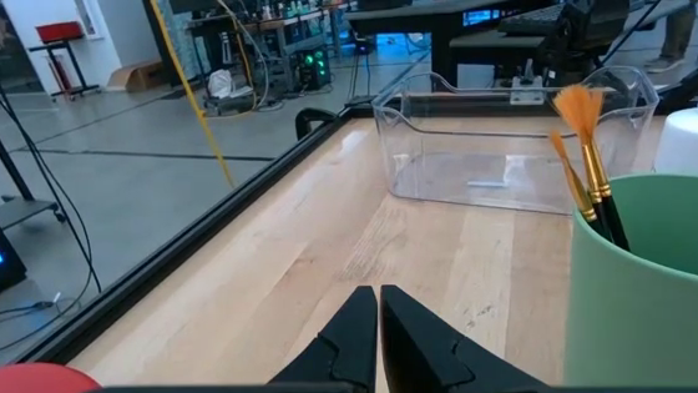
**If the robot shifts sideways to the camera's right, does it go toward or away from the green cup seen at (650, 301)?**
Toward.

**Moving sideways, through which edge could the white bottle seen at (694, 154) leave the frame after the shorter trip: right or left?**
Right.

**Moving sideways, through which edge could the green cup seen at (650, 301) leave the frame after the shorter trip: left or right?**
Right.

**With pixel rows counted downward from the top edge, which has the larger row number, the green cup seen at (650, 301) or the thin brush seen at (575, 185)?**
The green cup.

**Would sliding the thin brush seen at (575, 185) leftward in the image start closing the horizontal gap to the white bottle seen at (694, 154)?**
No.

**Would a small rightward step of the gripper, as seen by the wrist camera, shrink its side-to-side gap to the thin brush seen at (575, 185)?**
Yes.

